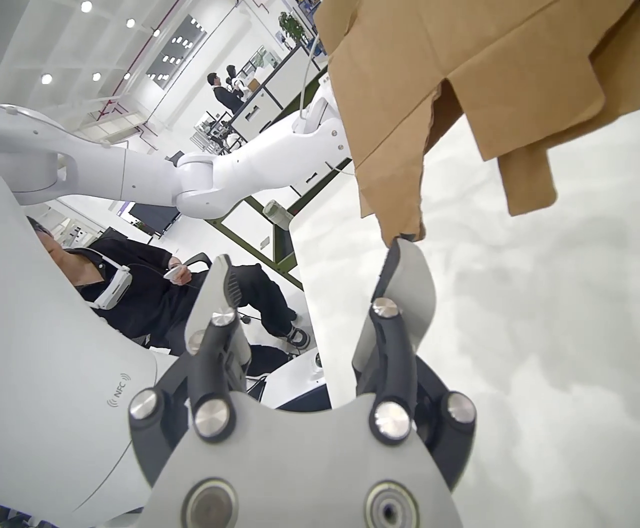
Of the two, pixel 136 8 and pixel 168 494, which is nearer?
pixel 168 494

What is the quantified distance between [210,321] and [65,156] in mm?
440

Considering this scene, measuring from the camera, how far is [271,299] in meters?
0.996

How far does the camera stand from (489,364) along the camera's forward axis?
23.2 cm

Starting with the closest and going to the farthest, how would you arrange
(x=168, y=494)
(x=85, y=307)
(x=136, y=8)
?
(x=168, y=494) < (x=85, y=307) < (x=136, y=8)

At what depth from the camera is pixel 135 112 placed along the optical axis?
17.681 ft

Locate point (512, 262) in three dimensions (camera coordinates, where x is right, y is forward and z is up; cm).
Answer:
(24.0, 26.3, -0.7)

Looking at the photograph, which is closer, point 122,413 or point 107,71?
point 122,413

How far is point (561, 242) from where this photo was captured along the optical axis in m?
0.235

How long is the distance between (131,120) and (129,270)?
6380mm

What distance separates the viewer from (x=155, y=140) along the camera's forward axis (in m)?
5.450

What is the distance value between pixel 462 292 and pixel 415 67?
0.897 feet

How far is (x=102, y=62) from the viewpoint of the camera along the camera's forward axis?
4446 millimetres

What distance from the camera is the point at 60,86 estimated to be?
3.954 meters

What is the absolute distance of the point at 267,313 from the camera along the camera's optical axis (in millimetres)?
1028

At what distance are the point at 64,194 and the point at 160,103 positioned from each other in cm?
667.5

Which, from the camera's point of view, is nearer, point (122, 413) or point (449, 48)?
point (449, 48)

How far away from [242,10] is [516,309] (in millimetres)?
7404

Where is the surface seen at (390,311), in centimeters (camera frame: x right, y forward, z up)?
(2.9, 8.4, -1.9)

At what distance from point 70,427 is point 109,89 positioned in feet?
24.554

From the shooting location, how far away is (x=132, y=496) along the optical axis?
237mm

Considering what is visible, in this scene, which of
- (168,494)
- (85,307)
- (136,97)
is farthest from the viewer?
(136,97)

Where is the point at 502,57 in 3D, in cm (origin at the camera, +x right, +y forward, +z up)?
(6.6, 7.1, 6.6)
